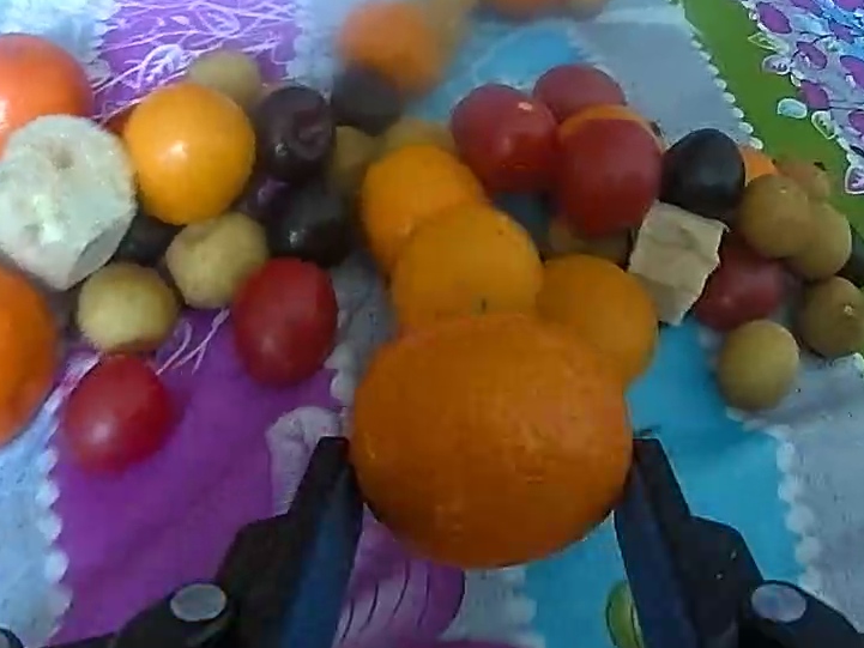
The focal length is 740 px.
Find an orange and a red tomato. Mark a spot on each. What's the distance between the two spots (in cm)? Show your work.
Orange: pixel (485, 425), depth ≈ 9.6 cm
Red tomato: pixel (285, 307), depth ≈ 16.6 cm
Offset across the image ≈ 4.7 cm
Depth offset = 16.6 − 9.6 = 7.0 cm
Total distance = √(offset across the image² + depth offset²) = √(4.7² + 7.0²) = 8.4 cm
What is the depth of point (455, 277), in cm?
15.8
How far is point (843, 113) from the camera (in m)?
0.294
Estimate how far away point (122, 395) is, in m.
0.147
